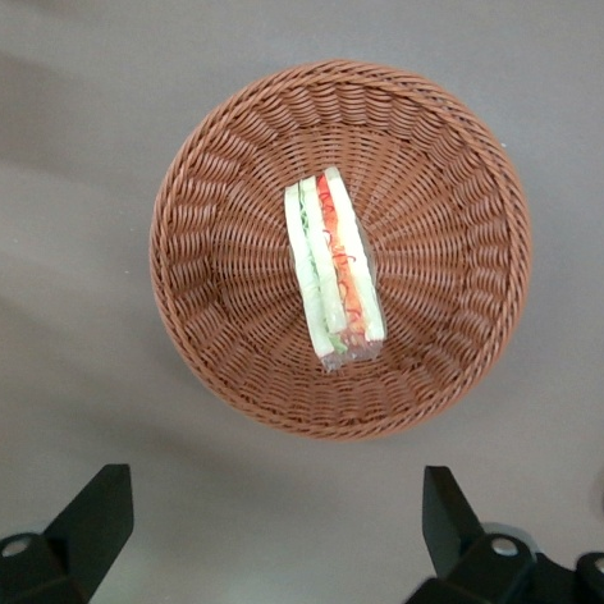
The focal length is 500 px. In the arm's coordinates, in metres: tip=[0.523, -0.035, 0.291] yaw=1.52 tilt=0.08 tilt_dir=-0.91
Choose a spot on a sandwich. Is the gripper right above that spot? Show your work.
Sandwich: at (334, 271)
Spot straight below the gripper: (313, 339)
Offset right in the image ≈ 0.014 m
Offset up in the image ≈ 0.042 m
Image right, in the arm's axes = (cos(yaw), sin(yaw)) = (cos(1.52), sin(1.52)) = (0.051, 0.999)
Image up, in the arm's axes = (-sin(yaw), cos(yaw)) = (-0.999, 0.051)
Move = offset right * image right + offset up * image up = 0.014 * (0.051, 0.999) + 0.042 * (-0.999, 0.051) = (-0.041, 0.016) m
Target = tip + move = (0.523, -0.035) + (-0.041, 0.016) = (0.482, -0.019) m
Length of the move = sqrt((-0.041)^2 + 0.016^2) = 0.044 m
Lined up (within 0.02 m)? 0.044 >= 0.02, so no
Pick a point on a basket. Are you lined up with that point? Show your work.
Basket: at (213, 334)
Spot straight below the gripper: (313, 339)
Offset right in the image ≈ -0.092 m
Offset up in the image ≈ -0.023 m
Image right, in the arm's axes = (cos(yaw), sin(yaw)) = (cos(1.52), sin(1.52)) = (0.051, 0.999)
Image up, in the arm's axes = (-sin(yaw), cos(yaw)) = (-0.999, 0.051)
Move = offset right * image right + offset up * image up = -0.092 * (0.051, 0.999) + (-0.023) * (-0.999, 0.051) = (0.018, -0.093) m
Target = tip + move = (0.523, -0.035) + (0.018, -0.093) = (0.541, -0.128) m
Length of the move = sqrt(0.018^2 + (-0.093)^2) = 0.095 m
Lined up (within 0.02 m)? 0.095 >= 0.02, so no
